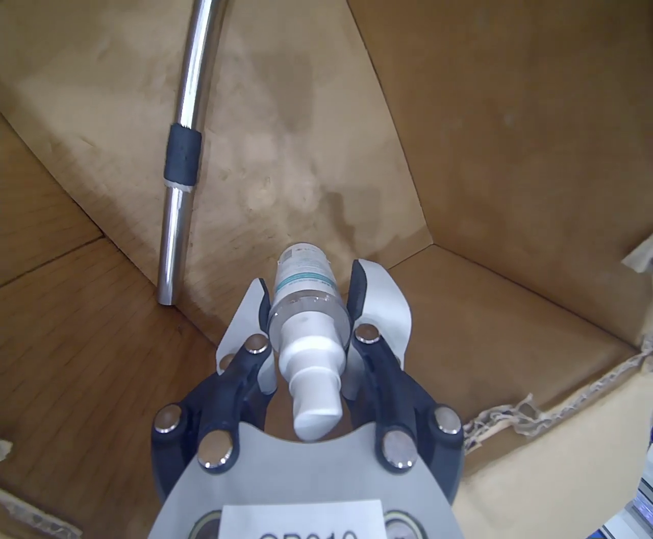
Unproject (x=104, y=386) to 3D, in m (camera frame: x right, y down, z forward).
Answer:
(-0.112, 0.060, 0.125)

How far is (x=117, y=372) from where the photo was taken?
136mm

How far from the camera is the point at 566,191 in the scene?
3.36 inches

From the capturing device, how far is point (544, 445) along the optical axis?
0.085m

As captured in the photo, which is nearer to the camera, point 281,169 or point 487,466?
point 487,466

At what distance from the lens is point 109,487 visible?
0.336 ft

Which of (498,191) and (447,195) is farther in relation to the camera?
(447,195)

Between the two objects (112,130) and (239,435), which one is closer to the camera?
(239,435)

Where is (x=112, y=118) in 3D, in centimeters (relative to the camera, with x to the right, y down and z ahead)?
(-13.1, -9.6, 14.6)

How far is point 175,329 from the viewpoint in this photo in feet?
0.641

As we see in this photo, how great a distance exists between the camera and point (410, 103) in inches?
5.66

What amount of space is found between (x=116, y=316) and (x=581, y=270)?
0.245m

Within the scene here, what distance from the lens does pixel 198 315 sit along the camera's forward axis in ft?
0.692

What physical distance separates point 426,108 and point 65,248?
225 millimetres

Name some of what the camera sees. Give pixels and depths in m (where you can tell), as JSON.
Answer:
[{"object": "cardboard box", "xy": [510, 127], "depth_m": 0.093}, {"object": "clear spray bottle", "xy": [304, 301]}, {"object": "chrome metal tube", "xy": [183, 153], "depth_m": 0.147}]

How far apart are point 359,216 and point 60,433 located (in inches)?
8.13

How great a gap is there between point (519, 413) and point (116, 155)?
255 mm

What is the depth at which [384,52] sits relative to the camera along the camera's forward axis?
5.45 inches
